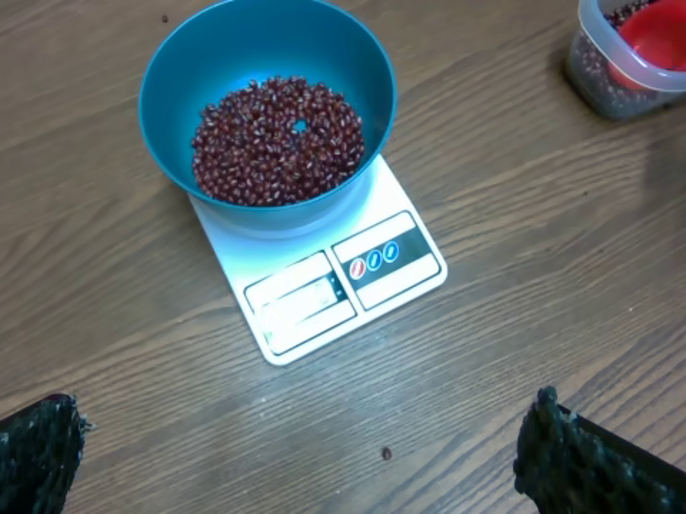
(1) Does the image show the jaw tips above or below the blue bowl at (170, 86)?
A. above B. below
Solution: B. below
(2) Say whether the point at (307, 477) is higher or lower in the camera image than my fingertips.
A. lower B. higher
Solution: A. lower
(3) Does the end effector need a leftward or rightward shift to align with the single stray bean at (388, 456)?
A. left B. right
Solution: B. right
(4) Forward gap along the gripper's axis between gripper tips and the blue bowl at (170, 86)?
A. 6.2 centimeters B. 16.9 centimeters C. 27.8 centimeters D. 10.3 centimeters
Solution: C. 27.8 centimeters
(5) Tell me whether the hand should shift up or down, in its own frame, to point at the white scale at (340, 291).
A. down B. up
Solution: A. down
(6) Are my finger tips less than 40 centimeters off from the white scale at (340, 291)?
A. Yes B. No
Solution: A. Yes
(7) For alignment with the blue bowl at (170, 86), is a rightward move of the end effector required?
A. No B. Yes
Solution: A. No
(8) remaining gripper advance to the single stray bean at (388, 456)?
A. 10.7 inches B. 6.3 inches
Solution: B. 6.3 inches
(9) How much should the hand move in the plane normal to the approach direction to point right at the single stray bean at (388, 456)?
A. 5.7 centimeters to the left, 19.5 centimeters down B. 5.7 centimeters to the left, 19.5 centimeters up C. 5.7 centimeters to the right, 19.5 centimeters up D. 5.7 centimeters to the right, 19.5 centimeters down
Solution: D. 5.7 centimeters to the right, 19.5 centimeters down
